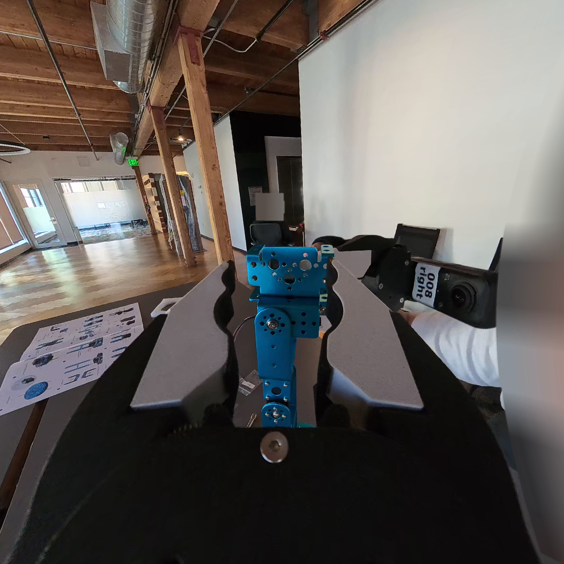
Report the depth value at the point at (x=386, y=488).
The depth is 2in.
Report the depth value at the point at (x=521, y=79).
The depth is 60in.
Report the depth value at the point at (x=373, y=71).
The depth is 89in.
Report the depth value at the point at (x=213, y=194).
The depth is 111in.
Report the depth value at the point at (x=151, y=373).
The depth is 3in.
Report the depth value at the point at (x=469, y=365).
The depth is 13in.
